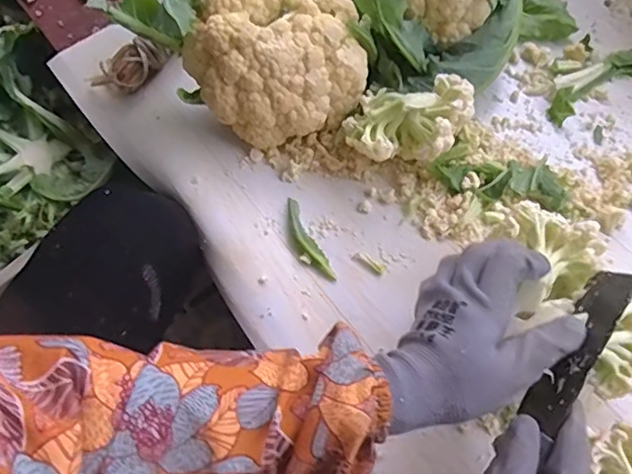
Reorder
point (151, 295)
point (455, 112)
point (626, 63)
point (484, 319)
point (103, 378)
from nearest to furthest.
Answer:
point (103, 378)
point (484, 319)
point (151, 295)
point (455, 112)
point (626, 63)

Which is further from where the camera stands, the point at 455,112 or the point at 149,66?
the point at 149,66

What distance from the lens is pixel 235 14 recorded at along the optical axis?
534mm

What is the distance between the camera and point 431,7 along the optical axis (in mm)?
569

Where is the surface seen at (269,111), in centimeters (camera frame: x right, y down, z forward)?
(-4.5, -12.3, 54.5)

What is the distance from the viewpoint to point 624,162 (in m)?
0.554

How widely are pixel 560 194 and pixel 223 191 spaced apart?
32.7 centimetres

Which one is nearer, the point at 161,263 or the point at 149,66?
the point at 161,263

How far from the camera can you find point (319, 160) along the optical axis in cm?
58.5

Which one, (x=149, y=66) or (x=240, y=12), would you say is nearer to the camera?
(x=240, y=12)

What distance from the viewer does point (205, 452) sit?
313 mm

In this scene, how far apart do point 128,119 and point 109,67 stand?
0.069 metres

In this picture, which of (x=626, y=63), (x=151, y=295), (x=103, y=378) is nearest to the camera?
(x=103, y=378)

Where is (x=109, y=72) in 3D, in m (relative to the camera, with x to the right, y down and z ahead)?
(-0.233, -0.185, 0.632)

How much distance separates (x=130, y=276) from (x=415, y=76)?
35.8cm

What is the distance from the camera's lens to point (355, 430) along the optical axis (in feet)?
1.046

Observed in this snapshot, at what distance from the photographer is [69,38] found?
694 millimetres

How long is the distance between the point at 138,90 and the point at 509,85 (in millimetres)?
420

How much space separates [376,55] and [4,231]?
0.484 metres

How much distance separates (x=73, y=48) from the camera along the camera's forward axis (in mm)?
687

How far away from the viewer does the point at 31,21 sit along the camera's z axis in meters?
0.703

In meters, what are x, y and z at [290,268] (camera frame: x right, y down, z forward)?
(-0.024, 0.030, 0.531)

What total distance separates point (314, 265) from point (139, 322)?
0.545ft
